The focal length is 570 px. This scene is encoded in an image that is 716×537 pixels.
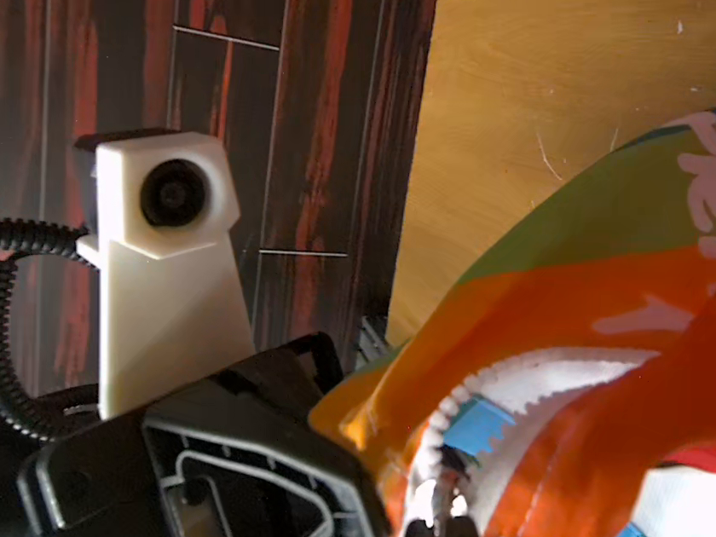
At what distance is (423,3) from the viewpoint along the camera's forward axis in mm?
690

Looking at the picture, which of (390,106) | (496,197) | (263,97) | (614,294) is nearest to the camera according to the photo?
(614,294)

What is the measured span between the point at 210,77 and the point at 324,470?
59.1 centimetres

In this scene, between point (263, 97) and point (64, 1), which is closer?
point (64, 1)

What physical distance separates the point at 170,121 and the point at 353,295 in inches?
11.95

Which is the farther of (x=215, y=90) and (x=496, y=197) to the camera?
(x=215, y=90)

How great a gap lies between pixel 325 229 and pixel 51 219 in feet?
0.969

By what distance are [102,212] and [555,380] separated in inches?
5.47

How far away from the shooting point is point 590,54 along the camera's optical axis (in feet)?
1.233

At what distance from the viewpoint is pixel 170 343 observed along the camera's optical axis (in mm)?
199

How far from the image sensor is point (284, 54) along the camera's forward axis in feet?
2.179

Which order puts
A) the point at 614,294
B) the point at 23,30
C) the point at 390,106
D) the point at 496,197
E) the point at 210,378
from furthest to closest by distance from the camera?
the point at 390,106 > the point at 23,30 > the point at 496,197 > the point at 210,378 > the point at 614,294

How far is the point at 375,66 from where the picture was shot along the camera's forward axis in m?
0.699

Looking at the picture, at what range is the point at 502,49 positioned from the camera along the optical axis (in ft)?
1.588

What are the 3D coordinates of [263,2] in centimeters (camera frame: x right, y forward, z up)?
(-10.2, 64.1, 28.2)

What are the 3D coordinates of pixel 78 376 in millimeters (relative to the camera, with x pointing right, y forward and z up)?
(-308, 706, -110)

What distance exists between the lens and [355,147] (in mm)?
723

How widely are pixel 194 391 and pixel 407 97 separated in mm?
605

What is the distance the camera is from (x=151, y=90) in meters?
0.638

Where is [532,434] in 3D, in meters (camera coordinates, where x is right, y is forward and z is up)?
(0.035, 0.111, -0.030)

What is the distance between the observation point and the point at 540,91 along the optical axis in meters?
0.429

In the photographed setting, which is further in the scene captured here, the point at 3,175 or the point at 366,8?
the point at 366,8

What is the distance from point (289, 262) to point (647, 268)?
2.045ft
